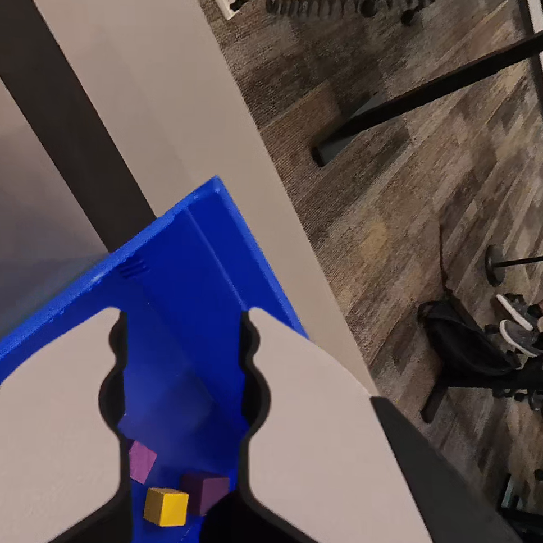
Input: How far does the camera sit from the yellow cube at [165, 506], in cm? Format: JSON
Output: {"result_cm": 25.6}
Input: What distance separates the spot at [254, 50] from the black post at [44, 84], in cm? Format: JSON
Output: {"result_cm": 146.7}
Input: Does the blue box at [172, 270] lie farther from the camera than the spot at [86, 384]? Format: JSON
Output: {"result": true}
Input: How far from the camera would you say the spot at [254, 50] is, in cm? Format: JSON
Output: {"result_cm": 161.9}
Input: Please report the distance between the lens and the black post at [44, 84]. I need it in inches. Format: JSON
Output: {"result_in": 10.7}
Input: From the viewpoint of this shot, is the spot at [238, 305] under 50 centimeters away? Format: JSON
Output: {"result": true}
